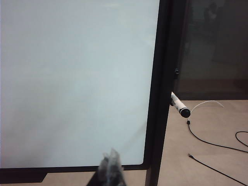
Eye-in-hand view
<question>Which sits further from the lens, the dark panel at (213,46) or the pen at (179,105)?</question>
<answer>The dark panel</answer>
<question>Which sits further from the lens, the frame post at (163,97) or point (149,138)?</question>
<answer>Point (149,138)</answer>
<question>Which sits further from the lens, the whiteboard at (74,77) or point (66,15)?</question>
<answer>The whiteboard at (74,77)</answer>
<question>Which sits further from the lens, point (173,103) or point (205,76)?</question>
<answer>Point (205,76)</answer>
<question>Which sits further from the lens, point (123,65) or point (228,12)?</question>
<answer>Point (228,12)</answer>
